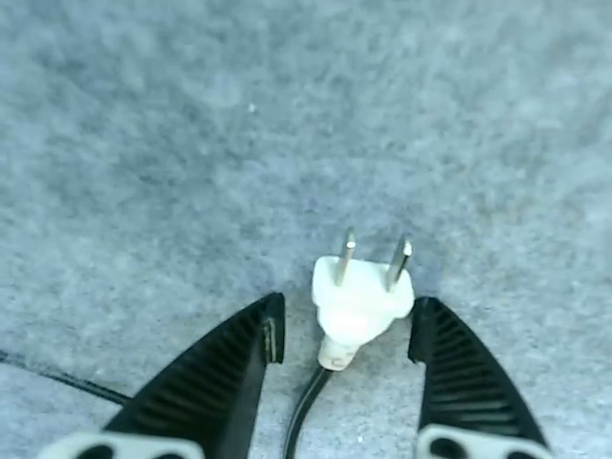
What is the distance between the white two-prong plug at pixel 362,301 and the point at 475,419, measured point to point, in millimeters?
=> 33 millimeters
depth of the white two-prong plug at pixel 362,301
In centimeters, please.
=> 10.1 centimeters
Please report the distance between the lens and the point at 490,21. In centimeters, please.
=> 6.8 centimeters
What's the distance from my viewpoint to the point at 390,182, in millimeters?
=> 89 millimeters
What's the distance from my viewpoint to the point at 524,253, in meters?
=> 0.097 meters
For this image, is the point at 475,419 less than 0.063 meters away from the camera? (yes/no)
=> No
